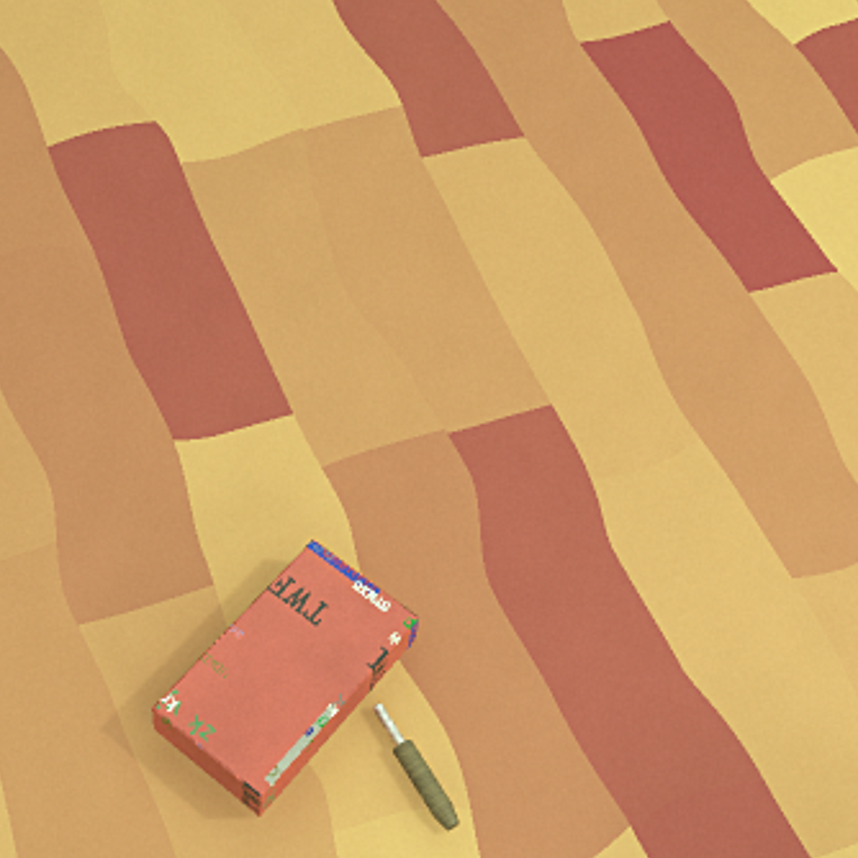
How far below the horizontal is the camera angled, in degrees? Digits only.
56
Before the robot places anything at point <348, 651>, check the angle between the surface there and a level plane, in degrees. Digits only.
0
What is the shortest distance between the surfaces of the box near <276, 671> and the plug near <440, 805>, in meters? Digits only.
0.005
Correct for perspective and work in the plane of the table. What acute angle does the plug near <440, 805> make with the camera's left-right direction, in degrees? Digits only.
58
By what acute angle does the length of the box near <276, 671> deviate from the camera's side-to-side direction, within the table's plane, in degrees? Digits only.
53
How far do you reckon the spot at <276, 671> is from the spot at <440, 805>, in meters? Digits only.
0.075
